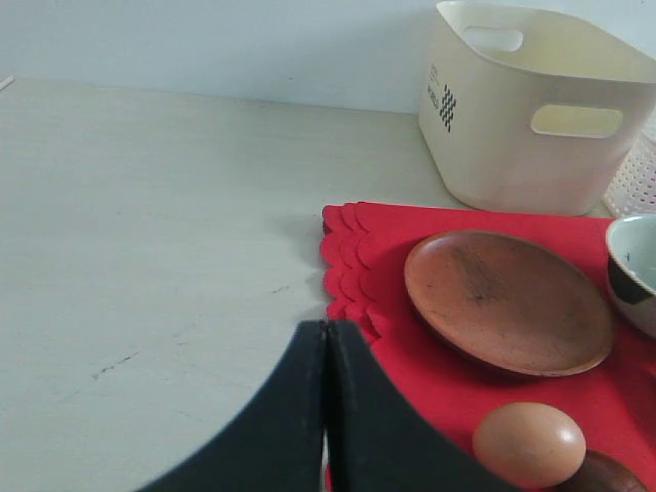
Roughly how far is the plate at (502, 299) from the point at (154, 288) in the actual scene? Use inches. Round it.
10 inches.
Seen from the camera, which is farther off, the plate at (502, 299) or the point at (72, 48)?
The point at (72, 48).
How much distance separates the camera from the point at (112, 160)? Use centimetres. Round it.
50 centimetres.
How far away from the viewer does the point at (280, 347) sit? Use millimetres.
332 millimetres.
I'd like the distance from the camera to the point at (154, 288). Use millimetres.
367 millimetres.
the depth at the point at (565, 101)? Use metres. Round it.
0.41 metres.
